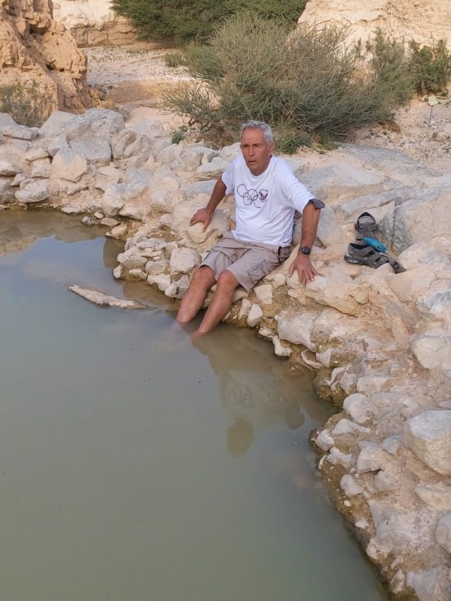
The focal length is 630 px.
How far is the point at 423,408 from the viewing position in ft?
9.81

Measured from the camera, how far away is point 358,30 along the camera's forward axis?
10768 millimetres

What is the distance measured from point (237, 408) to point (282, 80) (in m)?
4.36

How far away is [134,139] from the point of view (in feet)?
21.6

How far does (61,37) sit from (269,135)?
6697 mm

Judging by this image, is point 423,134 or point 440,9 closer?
point 423,134

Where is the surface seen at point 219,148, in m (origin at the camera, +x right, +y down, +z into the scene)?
(-0.06, -1.67, 6.84)

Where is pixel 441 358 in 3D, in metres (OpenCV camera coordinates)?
(1.05, 0.28, 3.14)

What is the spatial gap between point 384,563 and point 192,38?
55.4ft

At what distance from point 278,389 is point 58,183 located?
11.7 ft

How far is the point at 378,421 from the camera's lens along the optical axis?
10.1 ft

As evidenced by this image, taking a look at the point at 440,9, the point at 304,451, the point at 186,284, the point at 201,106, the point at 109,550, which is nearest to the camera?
the point at 109,550

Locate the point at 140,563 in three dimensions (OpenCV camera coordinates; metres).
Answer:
(-0.33, 1.01, 2.48)

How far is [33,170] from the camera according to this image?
6.18m

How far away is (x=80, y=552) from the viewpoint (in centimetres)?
251

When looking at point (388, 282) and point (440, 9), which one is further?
point (440, 9)

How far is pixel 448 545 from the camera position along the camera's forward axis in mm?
2390

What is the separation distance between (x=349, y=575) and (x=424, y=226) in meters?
2.30

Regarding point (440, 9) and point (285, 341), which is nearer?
point (285, 341)

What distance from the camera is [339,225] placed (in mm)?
4409

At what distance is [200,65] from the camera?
25.0ft

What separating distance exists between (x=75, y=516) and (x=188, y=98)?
544 cm

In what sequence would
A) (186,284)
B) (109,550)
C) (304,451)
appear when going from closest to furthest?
(109,550) < (304,451) < (186,284)
